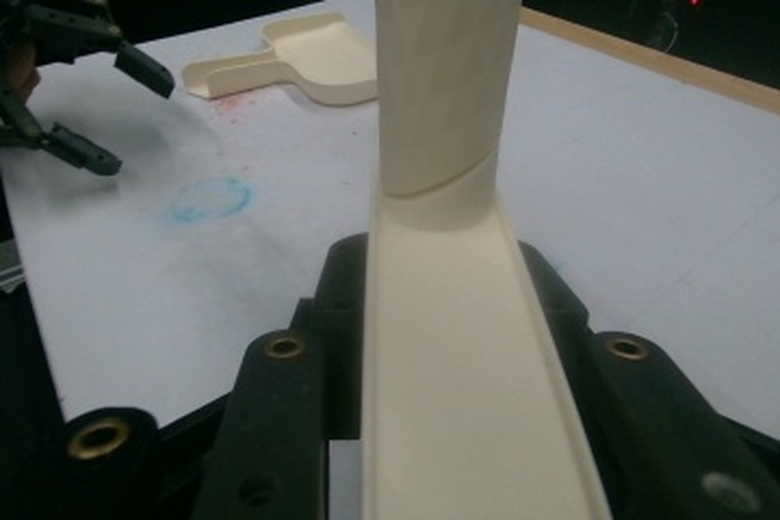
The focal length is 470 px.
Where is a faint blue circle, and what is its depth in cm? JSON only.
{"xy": [211, 200], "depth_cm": 29.4}
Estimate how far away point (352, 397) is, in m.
0.076
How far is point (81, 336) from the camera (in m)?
0.221
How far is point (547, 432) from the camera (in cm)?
6.4
